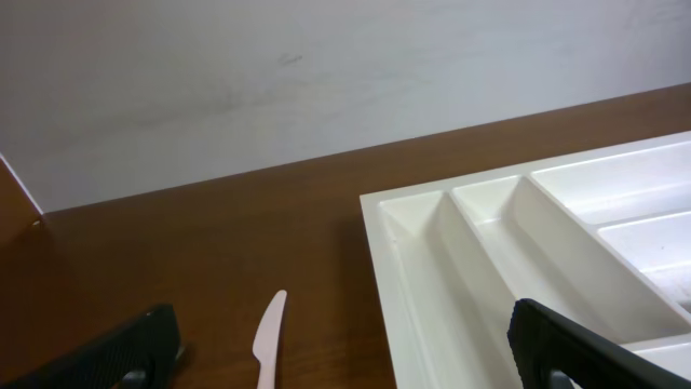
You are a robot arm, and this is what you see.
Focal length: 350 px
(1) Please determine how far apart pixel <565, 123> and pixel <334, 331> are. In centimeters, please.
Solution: 50.1cm
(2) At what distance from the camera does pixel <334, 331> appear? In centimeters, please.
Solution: 30.1cm
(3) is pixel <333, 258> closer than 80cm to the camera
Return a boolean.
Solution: true
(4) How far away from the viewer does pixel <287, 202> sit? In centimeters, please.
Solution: 50.8cm
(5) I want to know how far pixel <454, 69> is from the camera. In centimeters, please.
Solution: 57.4cm
